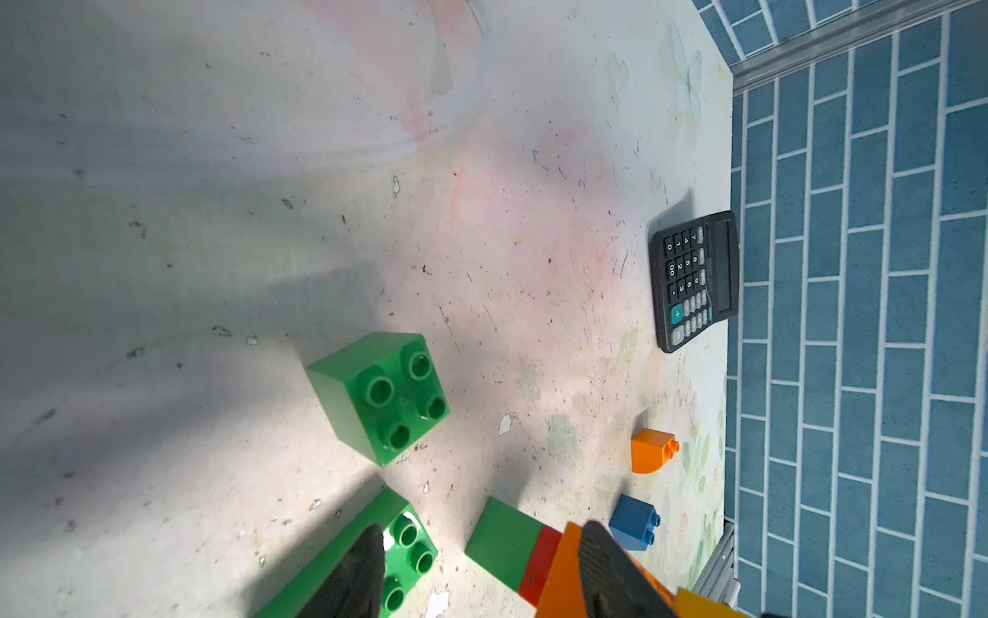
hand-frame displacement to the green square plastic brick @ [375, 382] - 34 millimetres left, then 24 millimetres up, then 30 millimetres forward
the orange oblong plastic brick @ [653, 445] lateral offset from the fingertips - 156 millimetres right
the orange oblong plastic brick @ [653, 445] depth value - 315 millimetres
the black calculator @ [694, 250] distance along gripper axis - 304 millimetres
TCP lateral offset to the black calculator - 227 millimetres right
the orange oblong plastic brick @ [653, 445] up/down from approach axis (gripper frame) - 141 millimetres down
